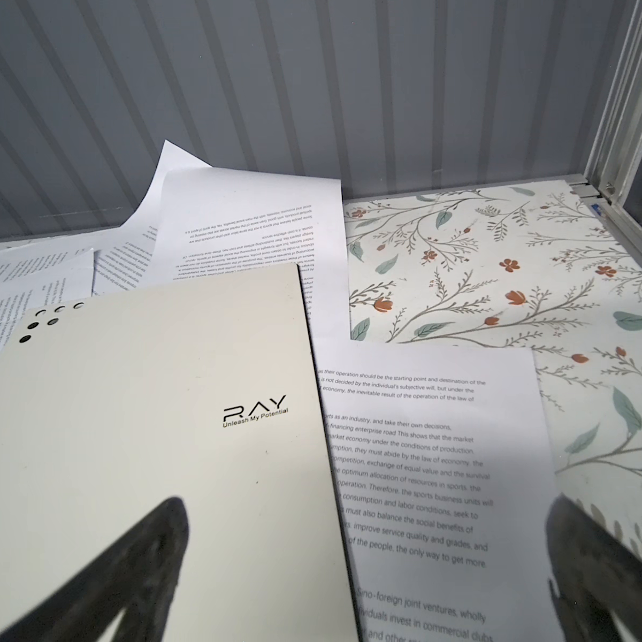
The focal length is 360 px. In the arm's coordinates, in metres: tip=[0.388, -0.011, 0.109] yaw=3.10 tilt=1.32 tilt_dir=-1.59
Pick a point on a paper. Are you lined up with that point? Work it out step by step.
Paper: at (435, 413)
Going straight down, the gripper lands at: (385, 612)
Error right in the image ~ 0.034 m
Error up in the image ~ 0.092 m
Image right, in the arm's axes = (cos(yaw), sin(yaw)) = (cos(3.10), sin(3.10)) = (-0.999, 0.042)
Image up, in the arm's axes = (-sin(yaw), cos(yaw)) = (-0.042, -0.999)
Move = error right * image right + error up * image up = 0.034 * (-0.999, 0.042) + 0.092 * (-0.042, -0.999) = (-0.038, -0.090) m
Goal = tip + move = (0.388, -0.011) + (-0.038, -0.090) = (0.350, -0.101) m
Distance to move = sqrt((-0.038)**2 + (-0.090)**2) = 0.098 m
Lined up (within 0.02 m)? 0.098 >= 0.02, so no
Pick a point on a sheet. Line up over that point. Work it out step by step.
Sheet: at (238, 219)
Going straight down, the gripper lands at: (385, 612)
Error right in the image ~ -0.149 m
Error up in the image ~ 0.330 m
Image right, in the arm's axes = (cos(yaw), sin(yaw)) = (cos(3.10), sin(3.10)) = (-0.999, 0.042)
Image up, in the arm's axes = (-sin(yaw), cos(yaw)) = (-0.042, -0.999)
Move = error right * image right + error up * image up = -0.149 * (-0.999, 0.042) + 0.330 * (-0.042, -0.999) = (0.135, -0.336) m
Goal = tip + move = (0.388, -0.011) + (0.135, -0.336) = (0.523, -0.347) m
Distance to move = sqrt(0.135**2 + (-0.336)**2) = 0.362 m
Lined up before moving (within 0.02 m)? 0.362 >= 0.02, so no
